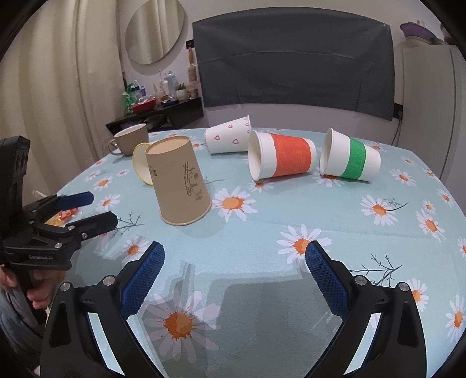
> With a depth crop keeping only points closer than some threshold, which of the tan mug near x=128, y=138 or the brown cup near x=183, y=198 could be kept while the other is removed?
the brown cup
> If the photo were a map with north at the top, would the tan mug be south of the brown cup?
no
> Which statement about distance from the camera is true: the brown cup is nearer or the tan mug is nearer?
the brown cup is nearer
